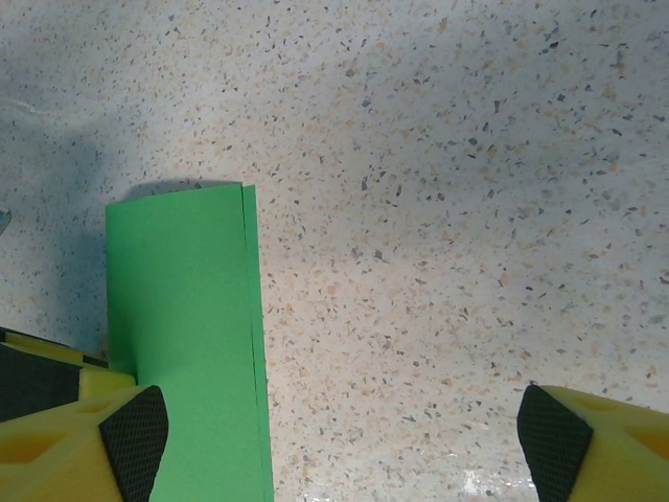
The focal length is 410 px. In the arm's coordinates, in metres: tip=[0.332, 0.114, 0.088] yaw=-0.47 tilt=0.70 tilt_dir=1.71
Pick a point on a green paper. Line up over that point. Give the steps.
Green paper: pixel (182, 250)
Spot straight below the gripper: (427, 357)
Error right in the image ≈ -0.134 m
Error up in the image ≈ 0.052 m
Image right, in the arm's axes = (cos(yaw), sin(yaw)) = (cos(-0.47), sin(-0.47)) = (0.892, -0.453)
Image up, in the arm's axes = (-sin(yaw), cos(yaw)) = (0.453, 0.892)
Move = error right * image right + error up * image up = -0.134 * (0.892, -0.453) + 0.052 * (0.453, 0.892) = (-0.096, 0.107) m
Target = tip + move = (0.332, 0.114) + (-0.096, 0.107) = (0.236, 0.221) m
Length of the move = sqrt((-0.096)^2 + 0.107^2) = 0.144 m
Lined up already (within 0.02 m)? 0.144 >= 0.02, so no
